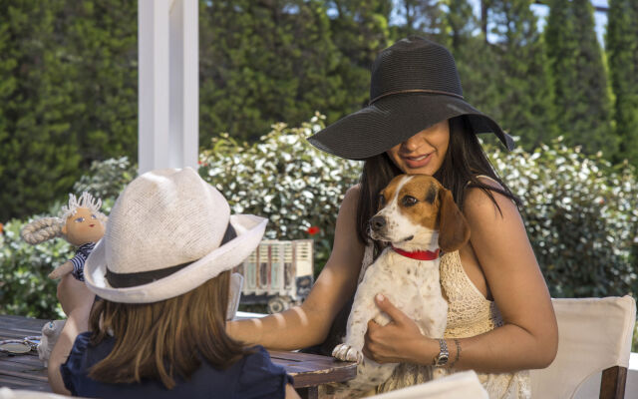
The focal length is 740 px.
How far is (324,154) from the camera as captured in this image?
589 centimetres

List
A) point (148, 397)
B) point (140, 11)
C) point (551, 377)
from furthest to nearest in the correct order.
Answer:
point (140, 11) → point (551, 377) → point (148, 397)

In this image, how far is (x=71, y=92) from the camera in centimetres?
925

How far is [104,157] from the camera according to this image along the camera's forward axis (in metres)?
9.45

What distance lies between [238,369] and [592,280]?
5719 millimetres

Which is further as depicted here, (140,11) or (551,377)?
(140,11)

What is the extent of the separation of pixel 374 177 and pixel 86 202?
86 centimetres

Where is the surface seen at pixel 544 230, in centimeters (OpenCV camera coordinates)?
(191, 27, 630)

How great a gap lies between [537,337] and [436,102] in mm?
670

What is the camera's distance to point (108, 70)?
9.43m

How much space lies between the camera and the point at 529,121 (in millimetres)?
10680

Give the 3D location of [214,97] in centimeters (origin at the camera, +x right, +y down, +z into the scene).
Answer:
(-137, -134, 978)

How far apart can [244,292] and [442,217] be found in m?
3.34

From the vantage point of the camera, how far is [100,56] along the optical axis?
939 cm

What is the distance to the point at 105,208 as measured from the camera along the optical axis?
19.8ft

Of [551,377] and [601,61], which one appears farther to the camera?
[601,61]

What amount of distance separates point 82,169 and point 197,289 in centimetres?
844

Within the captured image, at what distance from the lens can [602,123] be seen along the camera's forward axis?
35.7 feet

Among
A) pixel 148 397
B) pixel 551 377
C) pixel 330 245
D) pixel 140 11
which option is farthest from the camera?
pixel 330 245

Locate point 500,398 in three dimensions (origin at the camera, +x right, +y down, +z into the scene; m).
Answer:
(0.49, 0.54, 2.02)

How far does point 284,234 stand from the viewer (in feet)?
18.5

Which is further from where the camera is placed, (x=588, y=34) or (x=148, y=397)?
(x=588, y=34)

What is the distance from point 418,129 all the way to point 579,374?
2.92 feet
